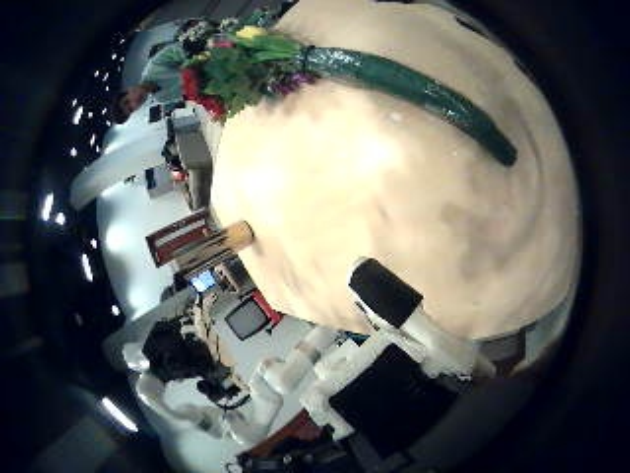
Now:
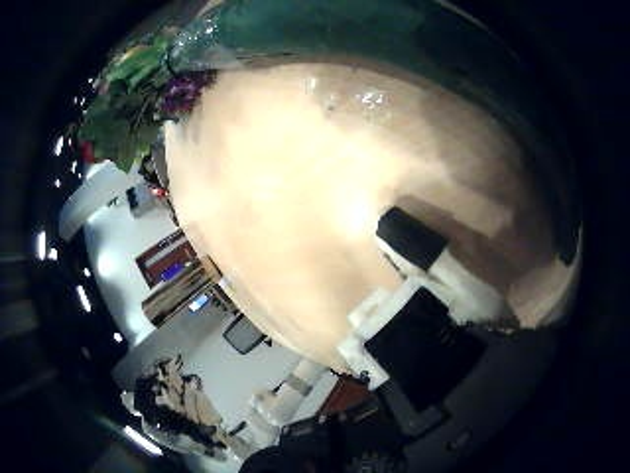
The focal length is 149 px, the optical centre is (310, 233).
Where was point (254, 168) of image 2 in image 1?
[340, 132]
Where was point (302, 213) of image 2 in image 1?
[365, 155]
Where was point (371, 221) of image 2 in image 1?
[399, 156]
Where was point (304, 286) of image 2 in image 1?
[353, 210]
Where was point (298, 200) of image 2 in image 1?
[364, 148]
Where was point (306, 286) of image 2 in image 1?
[355, 209]
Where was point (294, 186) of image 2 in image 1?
[363, 142]
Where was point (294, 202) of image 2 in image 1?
[362, 150]
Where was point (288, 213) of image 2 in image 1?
[356, 156]
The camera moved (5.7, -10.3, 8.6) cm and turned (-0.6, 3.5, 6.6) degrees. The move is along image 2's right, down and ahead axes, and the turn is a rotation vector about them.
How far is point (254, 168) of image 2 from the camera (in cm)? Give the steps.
Same point in image 1: (340, 132)
Lens distortion: too large to triangulate
Estimated depth: about 10.5 cm
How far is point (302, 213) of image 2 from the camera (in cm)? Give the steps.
Same point in image 1: (365, 155)
Lens distortion: too large to triangulate
Estimated depth: about 10.1 cm
